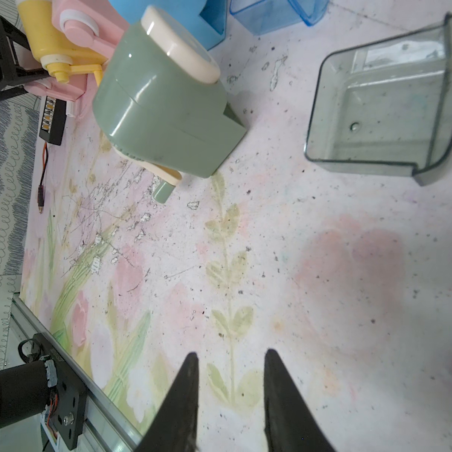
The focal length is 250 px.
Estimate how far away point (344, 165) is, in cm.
12.5
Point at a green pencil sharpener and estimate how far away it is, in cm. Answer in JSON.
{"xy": [167, 119], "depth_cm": 14.3}
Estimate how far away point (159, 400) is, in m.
0.224
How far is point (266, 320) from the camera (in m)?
0.163
